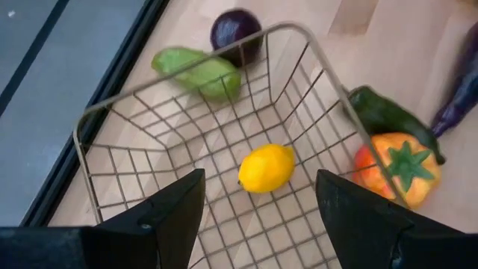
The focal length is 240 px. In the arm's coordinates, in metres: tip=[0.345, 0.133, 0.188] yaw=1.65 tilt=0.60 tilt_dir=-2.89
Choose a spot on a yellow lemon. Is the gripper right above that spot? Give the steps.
Yellow lemon: at (267, 167)
Where the gripper would land: (268, 188)
Offset right in the image ≈ -0.001 m
Offset up in the image ≈ 0.022 m
Image right, in the arm's axes = (cos(yaw), sin(yaw)) = (cos(1.65), sin(1.65)) = (-0.079, 0.997)
Image up, in the arm's axes = (-sin(yaw), cos(yaw)) = (-0.997, -0.079)
Move = offset right × image right + offset up × image up = -0.001 × (-0.079, 0.997) + 0.022 × (-0.997, -0.079) = (-0.022, -0.003) m
Goal = tip + move = (0.345, 0.133) + (-0.022, -0.003) = (0.323, 0.130) m
Length of the move = √((-0.022)² + (-0.003)²) = 0.022 m
Lined up (within 0.02 m)? 0.022 ≥ 0.02, so no
